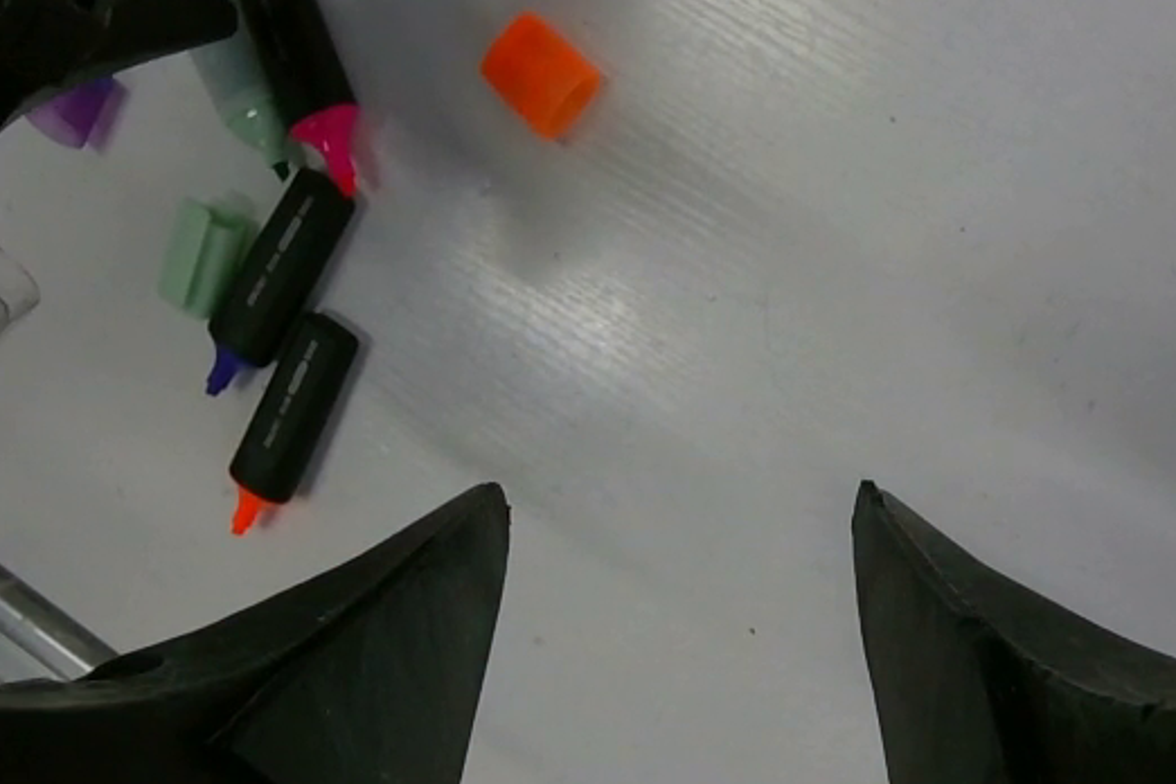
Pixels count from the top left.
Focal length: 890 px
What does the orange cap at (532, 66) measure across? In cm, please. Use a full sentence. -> The breadth of the orange cap at (532, 66) is about 3.3 cm.
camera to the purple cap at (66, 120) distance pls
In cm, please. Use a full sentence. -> Seen from the camera, the purple cap at (66, 120) lies at a depth of 33.1 cm.
